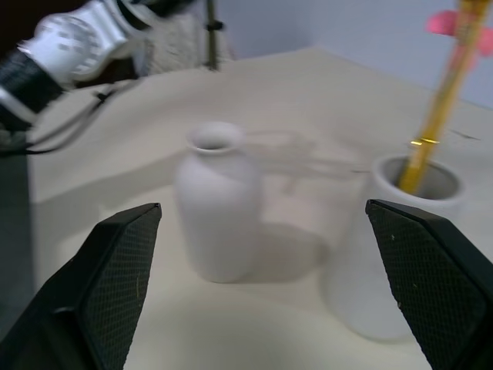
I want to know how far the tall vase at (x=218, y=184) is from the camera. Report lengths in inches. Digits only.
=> 9.0
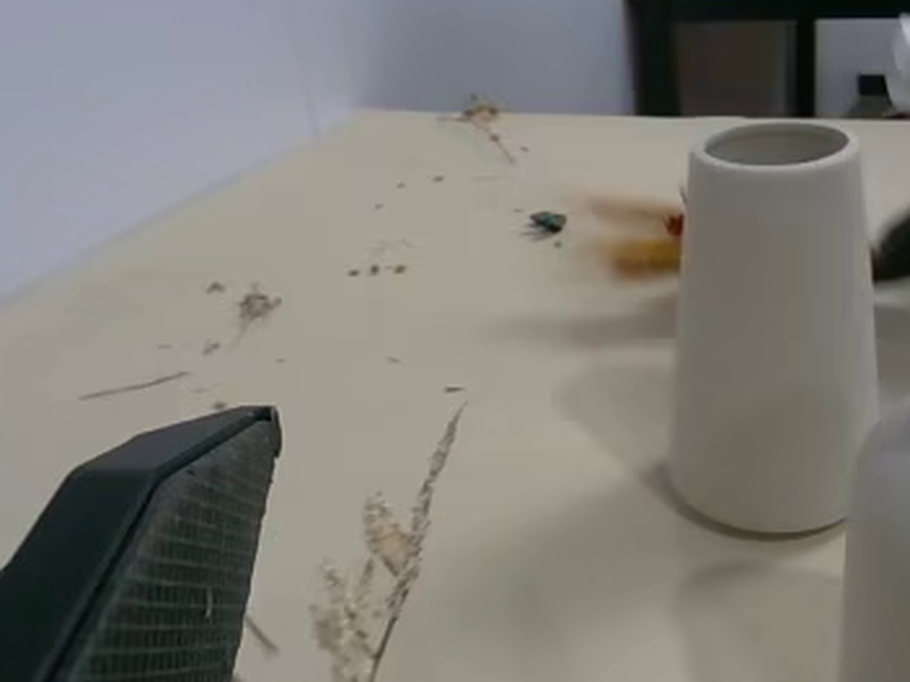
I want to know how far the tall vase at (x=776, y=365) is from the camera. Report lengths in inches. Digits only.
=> 13.8
